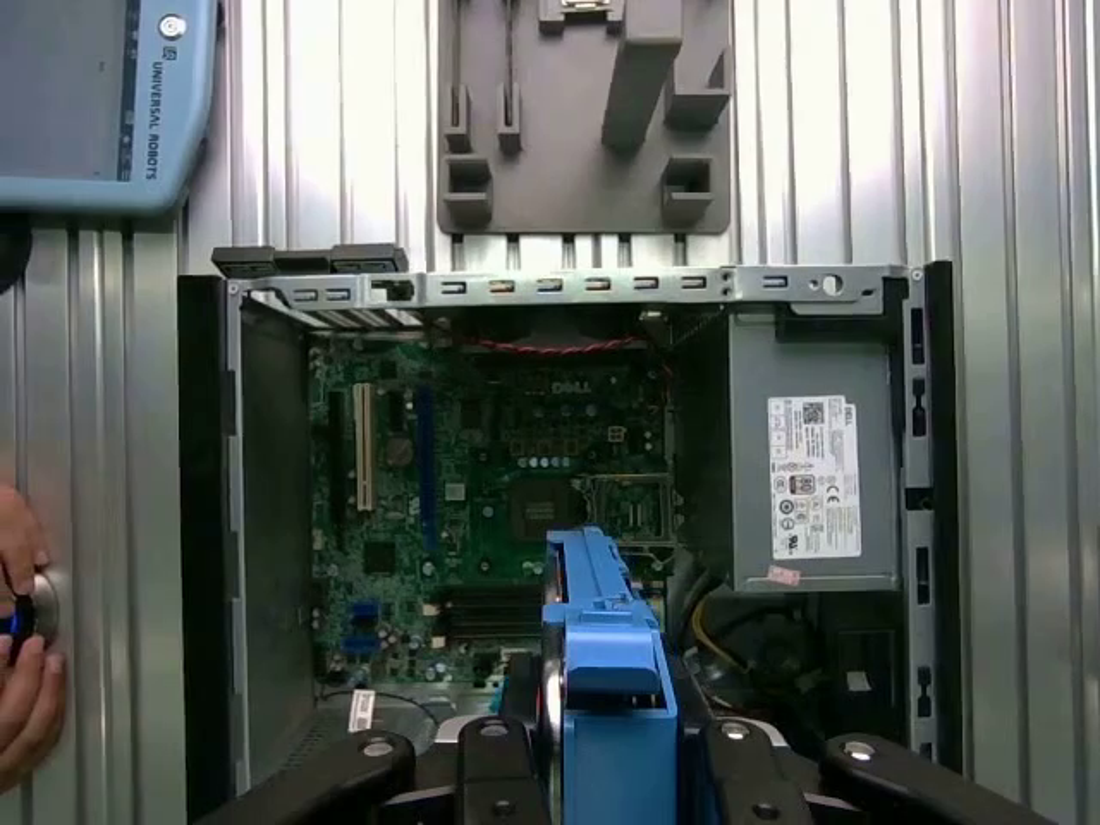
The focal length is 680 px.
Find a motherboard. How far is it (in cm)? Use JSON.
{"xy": [456, 454], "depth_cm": 46.4}
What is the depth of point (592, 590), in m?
0.177
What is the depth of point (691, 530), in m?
0.415
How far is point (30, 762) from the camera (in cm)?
46.2
